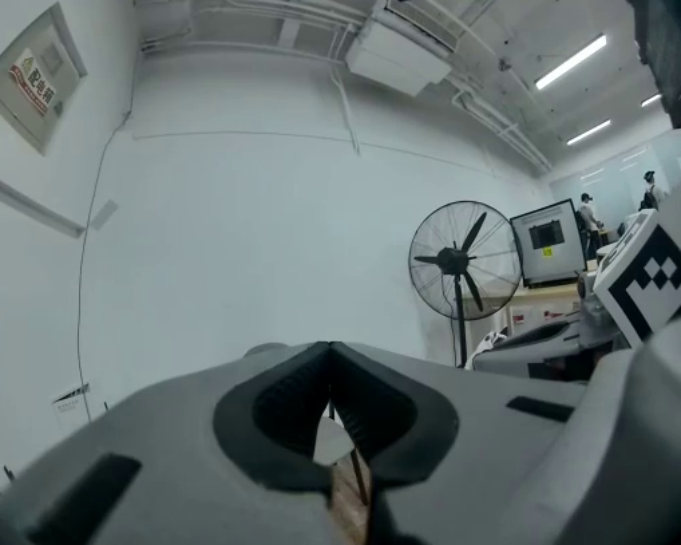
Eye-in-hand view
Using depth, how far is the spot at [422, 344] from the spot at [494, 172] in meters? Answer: ~3.18m
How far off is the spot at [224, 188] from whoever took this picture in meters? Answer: ~1.04m
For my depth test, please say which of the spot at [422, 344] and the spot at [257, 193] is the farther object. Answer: the spot at [422, 344]
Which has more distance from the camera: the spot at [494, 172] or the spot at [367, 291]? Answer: the spot at [494, 172]
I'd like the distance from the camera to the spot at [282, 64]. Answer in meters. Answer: ~1.28m
